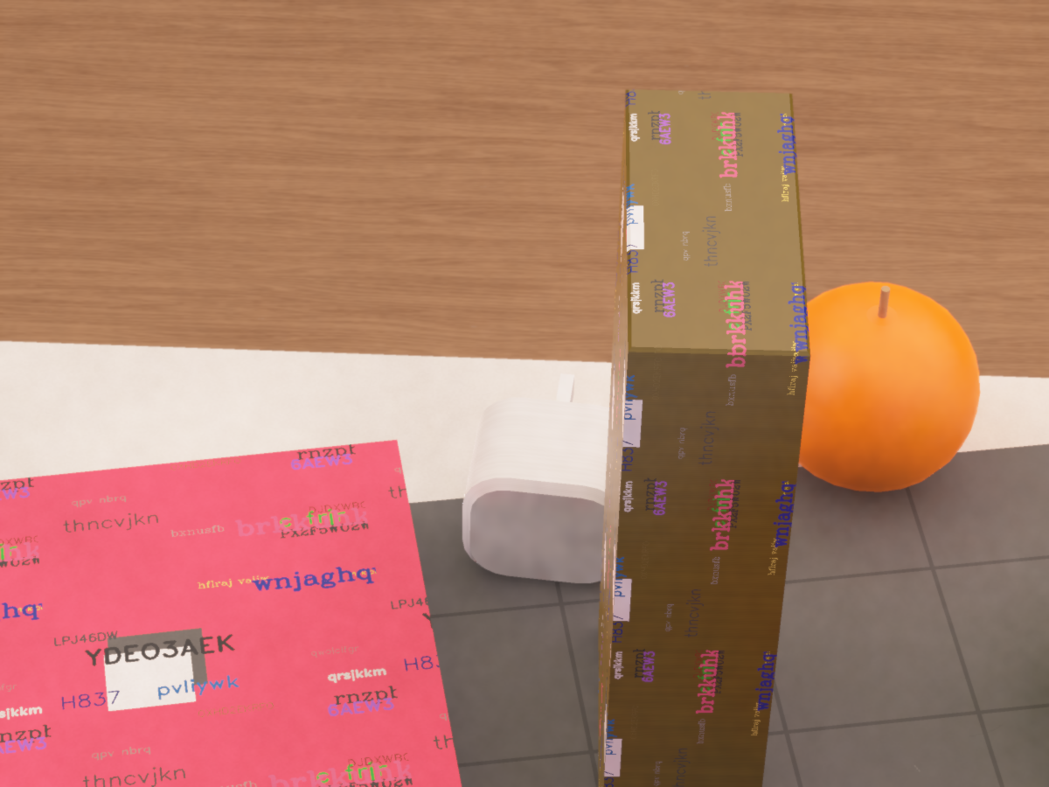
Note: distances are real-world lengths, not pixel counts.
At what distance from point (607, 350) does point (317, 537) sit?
1.355m

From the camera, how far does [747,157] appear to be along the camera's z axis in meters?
0.719

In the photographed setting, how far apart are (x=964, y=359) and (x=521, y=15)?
1620 mm

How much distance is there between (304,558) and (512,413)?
7.4 cm

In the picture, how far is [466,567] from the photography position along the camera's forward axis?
886mm

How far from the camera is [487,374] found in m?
0.944

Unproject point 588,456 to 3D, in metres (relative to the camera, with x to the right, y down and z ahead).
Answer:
(0.018, 0.018, 0.863)

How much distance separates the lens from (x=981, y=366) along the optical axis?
7.204 ft

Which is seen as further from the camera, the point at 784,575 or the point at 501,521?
the point at 501,521

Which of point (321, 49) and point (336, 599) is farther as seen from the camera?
point (321, 49)

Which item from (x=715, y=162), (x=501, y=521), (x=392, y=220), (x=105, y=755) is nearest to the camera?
(x=715, y=162)

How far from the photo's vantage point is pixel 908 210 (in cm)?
231.4

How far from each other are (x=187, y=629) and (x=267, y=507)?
0.048 meters

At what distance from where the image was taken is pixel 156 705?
810mm

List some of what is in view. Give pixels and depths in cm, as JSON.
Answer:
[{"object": "box", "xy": [700, 436], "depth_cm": 69.1}]

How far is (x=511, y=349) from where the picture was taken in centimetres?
220.0

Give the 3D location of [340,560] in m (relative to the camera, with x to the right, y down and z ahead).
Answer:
(-0.050, 0.045, 0.847)

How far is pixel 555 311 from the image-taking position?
222.9cm
